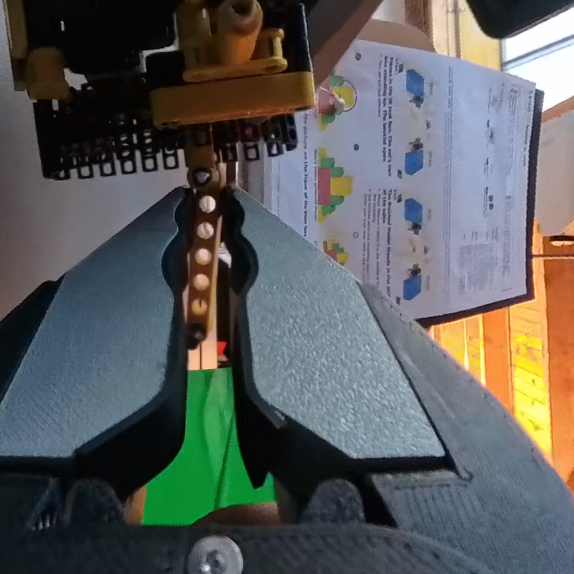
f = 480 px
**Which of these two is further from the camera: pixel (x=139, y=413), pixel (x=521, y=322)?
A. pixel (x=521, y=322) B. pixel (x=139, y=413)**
A

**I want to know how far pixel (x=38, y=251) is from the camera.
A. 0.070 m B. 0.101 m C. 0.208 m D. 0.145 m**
D

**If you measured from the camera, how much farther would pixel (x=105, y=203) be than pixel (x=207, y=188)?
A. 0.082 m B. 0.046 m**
A

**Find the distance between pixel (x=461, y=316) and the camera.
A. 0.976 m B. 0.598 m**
B

